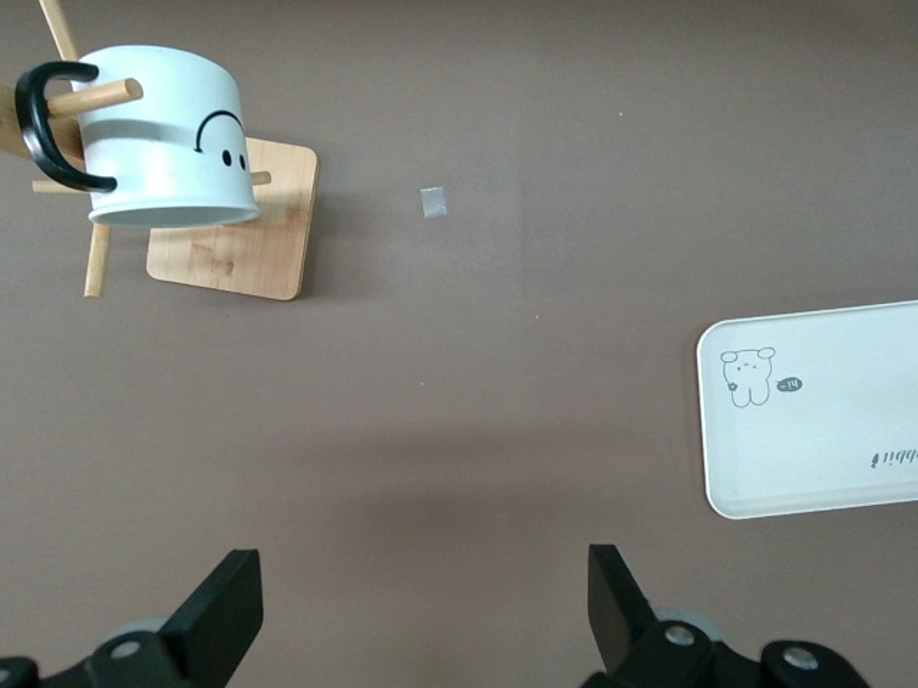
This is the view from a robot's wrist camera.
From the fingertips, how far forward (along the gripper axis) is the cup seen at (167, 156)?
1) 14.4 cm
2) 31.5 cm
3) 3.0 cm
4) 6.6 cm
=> 1)
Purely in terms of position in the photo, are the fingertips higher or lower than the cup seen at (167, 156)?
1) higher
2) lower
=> 2)
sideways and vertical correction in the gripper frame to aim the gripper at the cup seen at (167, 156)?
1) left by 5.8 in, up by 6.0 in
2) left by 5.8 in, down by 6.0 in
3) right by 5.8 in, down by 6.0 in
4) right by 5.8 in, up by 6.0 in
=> 1)
